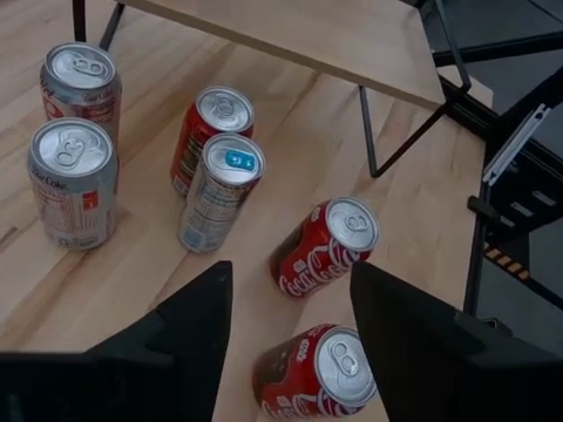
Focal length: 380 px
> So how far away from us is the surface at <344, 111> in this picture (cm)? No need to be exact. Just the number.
61
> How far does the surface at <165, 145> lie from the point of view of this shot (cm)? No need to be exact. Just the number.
45
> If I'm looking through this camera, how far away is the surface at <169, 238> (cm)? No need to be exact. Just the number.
39
